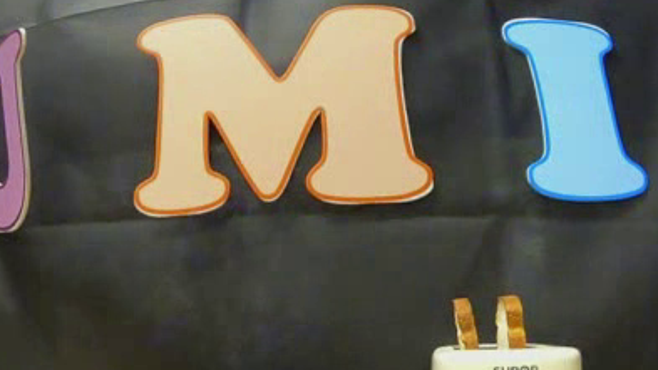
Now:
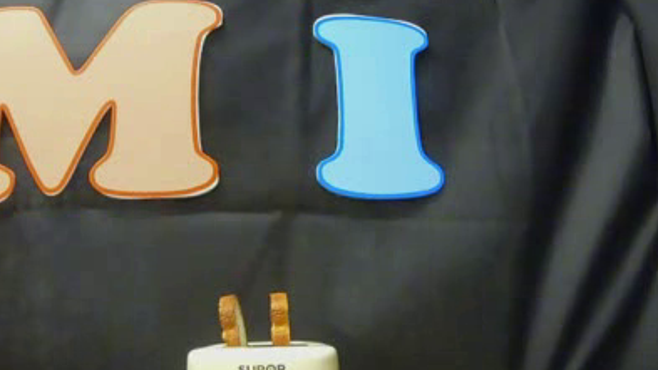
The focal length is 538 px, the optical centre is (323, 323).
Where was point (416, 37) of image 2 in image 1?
[600, 39]
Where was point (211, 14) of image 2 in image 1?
[403, 19]
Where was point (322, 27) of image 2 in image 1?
[510, 31]
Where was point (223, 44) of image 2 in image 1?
[420, 49]
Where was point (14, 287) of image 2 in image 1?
[232, 292]
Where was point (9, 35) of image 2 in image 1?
[202, 44]
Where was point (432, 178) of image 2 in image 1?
[637, 179]
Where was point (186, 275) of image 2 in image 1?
[407, 278]
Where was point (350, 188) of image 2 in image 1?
[560, 190]
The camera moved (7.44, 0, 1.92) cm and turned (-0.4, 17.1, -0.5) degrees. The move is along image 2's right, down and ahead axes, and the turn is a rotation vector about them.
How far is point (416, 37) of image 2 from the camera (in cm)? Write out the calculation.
In image 1: (600, 39)
Lens distortion: too large to triangulate
Depth by eye ≈ 66.2 cm
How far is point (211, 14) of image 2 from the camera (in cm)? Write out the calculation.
In image 1: (403, 19)
Lens distortion: too large to triangulate
Depth by eye ≈ 59.7 cm
